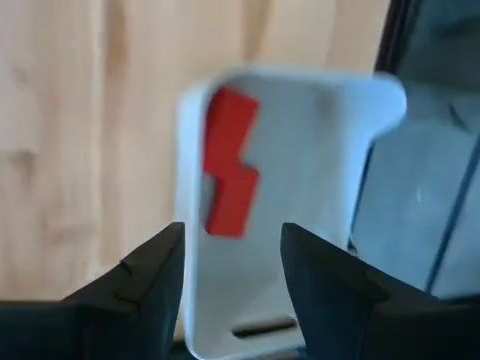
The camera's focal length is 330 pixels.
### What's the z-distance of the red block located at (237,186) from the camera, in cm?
26.0

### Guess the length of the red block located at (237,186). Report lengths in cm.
6.1

